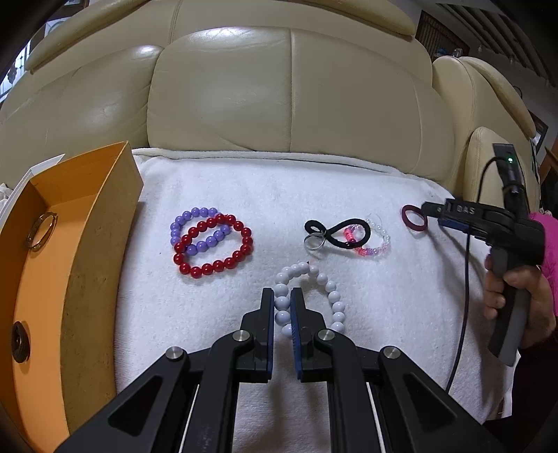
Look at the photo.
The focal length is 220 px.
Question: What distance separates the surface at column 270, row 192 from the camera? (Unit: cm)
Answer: 24.2 cm

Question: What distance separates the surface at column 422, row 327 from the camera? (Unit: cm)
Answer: 15.5 cm

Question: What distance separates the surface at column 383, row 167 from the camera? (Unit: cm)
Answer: 33.7 cm

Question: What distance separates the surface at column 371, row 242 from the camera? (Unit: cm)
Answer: 21.2 cm

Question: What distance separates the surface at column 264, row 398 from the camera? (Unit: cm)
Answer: 11.1 cm

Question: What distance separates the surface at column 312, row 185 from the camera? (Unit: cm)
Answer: 26.4 cm

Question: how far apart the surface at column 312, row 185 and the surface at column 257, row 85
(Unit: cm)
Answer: 17.6 cm

